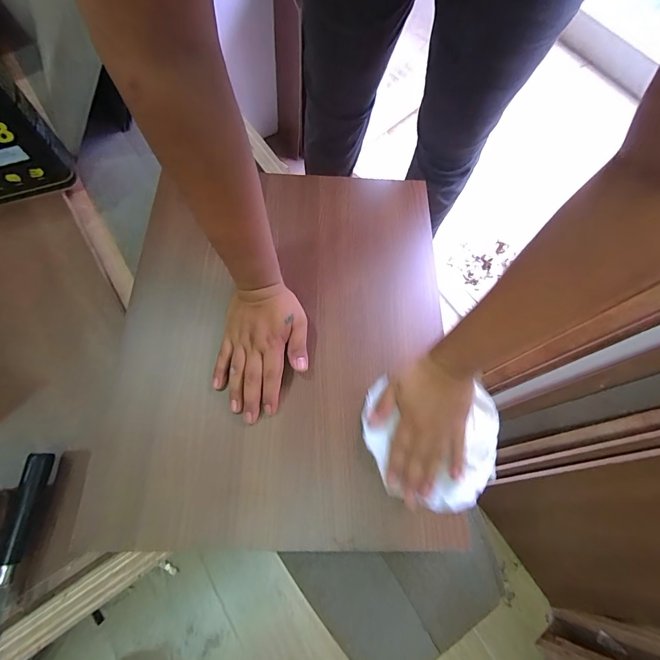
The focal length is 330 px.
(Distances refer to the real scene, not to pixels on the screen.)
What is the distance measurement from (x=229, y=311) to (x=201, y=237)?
0.139 metres

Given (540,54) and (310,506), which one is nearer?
(310,506)

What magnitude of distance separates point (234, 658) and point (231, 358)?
2.114 ft

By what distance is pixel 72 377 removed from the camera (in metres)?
0.442

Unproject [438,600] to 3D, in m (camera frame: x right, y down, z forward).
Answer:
(0.150, 0.375, 0.460)

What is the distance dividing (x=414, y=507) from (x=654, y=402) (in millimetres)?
405

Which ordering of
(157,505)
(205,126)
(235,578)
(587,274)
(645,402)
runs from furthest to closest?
(235,578) → (645,402) → (157,505) → (205,126) → (587,274)

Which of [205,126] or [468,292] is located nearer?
[205,126]

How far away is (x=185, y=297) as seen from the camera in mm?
459

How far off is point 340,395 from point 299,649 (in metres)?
0.591

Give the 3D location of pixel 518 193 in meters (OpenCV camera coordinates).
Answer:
(0.956, -0.690, 1.679)

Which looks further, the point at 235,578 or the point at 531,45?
the point at 235,578

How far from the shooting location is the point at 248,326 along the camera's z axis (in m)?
0.406

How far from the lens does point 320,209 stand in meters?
0.525

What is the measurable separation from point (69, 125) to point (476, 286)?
1002 mm

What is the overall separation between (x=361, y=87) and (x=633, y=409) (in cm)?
67.2

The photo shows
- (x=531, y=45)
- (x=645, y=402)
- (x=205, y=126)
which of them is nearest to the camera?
(x=205, y=126)

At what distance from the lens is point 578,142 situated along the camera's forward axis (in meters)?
1.506

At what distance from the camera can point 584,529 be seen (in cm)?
58.7

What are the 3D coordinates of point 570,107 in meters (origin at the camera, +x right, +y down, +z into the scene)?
(1.086, -1.005, 1.497)

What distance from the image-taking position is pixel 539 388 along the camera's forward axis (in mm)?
651

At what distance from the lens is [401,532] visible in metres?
0.369

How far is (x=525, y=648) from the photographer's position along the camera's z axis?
2.151 ft
